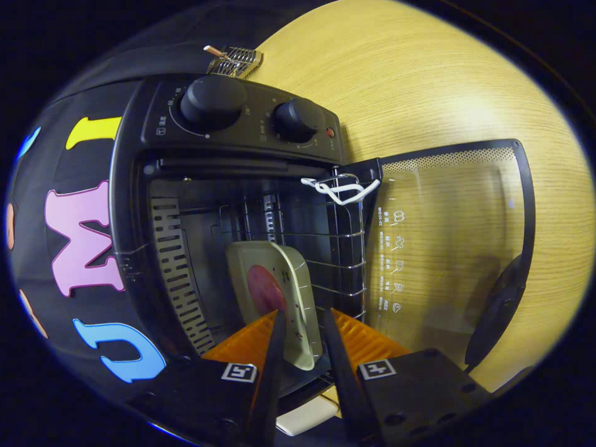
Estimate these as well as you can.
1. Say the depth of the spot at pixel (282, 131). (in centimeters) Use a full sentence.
The spot at pixel (282, 131) is at a depth of 12.6 centimetres.
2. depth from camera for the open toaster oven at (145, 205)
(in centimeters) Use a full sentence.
The distance between the camera and the open toaster oven at (145, 205) comes out to 9.1 centimetres.
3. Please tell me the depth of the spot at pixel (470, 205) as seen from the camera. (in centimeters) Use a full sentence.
Seen from the camera, the spot at pixel (470, 205) lies at a depth of 11.9 centimetres.
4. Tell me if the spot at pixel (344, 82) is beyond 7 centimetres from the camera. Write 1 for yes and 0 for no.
1
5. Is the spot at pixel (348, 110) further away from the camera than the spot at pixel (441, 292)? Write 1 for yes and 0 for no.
1
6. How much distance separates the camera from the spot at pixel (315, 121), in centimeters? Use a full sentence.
The camera is separated from the spot at pixel (315, 121) by 12.9 centimetres.
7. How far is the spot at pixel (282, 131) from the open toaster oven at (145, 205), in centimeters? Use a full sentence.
A straight line from the spot at pixel (282, 131) to the open toaster oven at (145, 205) would be 10.2 centimetres long.
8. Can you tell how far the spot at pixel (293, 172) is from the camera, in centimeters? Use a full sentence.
Measured from the camera, the spot at pixel (293, 172) is 14.5 centimetres away.
